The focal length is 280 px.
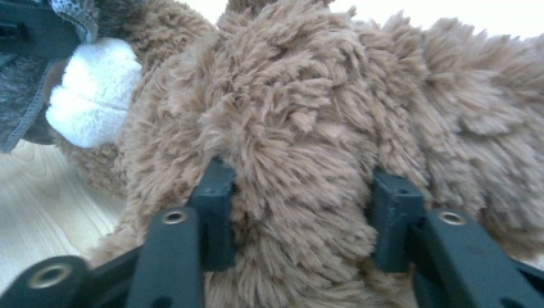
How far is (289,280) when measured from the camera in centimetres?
7.6

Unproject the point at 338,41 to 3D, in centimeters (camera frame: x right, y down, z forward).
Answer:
(2.0, -3.3, 8.3)

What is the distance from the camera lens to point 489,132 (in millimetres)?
77

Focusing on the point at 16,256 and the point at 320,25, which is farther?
the point at 16,256

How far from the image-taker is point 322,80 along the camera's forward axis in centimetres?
8.1

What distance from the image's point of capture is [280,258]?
0.246ft

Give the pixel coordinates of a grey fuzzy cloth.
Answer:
(18,108)

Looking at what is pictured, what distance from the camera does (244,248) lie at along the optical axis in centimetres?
7.8

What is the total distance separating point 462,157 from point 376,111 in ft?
0.088

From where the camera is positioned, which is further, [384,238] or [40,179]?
[40,179]

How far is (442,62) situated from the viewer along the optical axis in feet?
0.280

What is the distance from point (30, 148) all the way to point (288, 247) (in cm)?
33.6

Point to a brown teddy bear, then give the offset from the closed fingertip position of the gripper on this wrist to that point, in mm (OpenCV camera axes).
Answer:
(308, 116), offset (2, -17, -33)

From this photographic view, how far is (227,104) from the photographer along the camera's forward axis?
8.6 centimetres

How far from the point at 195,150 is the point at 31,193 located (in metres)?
0.242

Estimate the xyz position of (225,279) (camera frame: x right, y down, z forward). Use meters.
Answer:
(-0.014, 0.037, 0.081)

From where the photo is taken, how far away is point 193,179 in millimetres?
92
